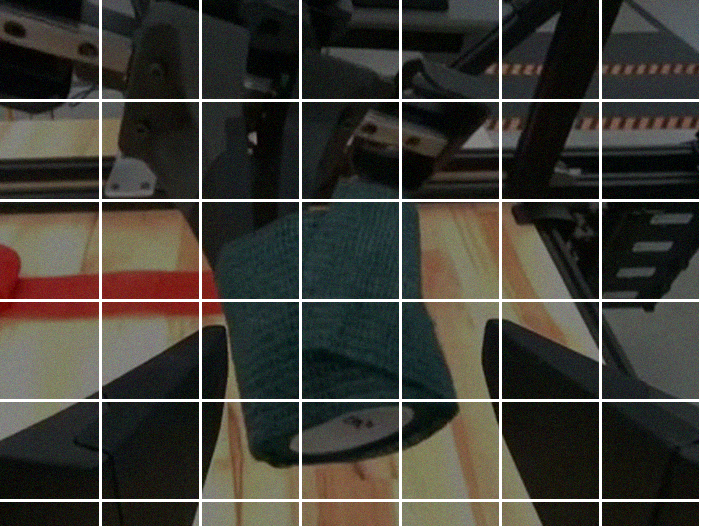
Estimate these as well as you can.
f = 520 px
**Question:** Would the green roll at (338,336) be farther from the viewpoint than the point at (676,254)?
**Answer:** no

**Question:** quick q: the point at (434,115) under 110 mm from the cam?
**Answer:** no

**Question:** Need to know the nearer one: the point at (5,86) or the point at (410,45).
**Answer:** the point at (5,86)

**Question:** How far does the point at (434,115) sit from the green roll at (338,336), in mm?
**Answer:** 132 mm

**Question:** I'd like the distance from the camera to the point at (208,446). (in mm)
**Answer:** 89 mm

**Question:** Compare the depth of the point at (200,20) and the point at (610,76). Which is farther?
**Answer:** the point at (610,76)

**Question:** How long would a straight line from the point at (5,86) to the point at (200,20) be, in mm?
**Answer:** 70 mm

